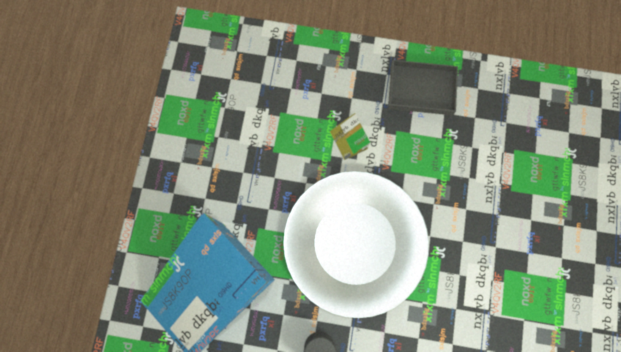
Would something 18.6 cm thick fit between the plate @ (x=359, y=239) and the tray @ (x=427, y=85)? No
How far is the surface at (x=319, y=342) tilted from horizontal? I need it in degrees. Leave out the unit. 2
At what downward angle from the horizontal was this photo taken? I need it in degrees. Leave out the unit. 78
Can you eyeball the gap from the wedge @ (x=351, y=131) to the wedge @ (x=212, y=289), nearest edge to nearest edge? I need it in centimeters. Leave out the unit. 18.7
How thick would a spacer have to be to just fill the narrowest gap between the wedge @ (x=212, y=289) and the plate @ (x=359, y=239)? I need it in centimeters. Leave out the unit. 2.4
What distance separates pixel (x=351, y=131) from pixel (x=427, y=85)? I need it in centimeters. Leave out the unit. 14.3
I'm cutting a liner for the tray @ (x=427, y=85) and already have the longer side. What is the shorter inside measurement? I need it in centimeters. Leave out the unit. 6.7
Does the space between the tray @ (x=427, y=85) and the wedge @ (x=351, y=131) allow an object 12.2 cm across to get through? No
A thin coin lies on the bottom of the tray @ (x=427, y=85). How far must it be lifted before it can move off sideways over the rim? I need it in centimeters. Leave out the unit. 1.5
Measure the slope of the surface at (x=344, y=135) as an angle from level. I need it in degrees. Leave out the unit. 45
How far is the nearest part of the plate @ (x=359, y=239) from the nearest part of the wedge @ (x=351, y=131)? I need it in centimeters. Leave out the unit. 2.7
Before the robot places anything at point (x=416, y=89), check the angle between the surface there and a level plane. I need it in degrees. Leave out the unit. 0
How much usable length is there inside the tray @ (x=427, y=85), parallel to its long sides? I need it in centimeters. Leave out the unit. 9.2
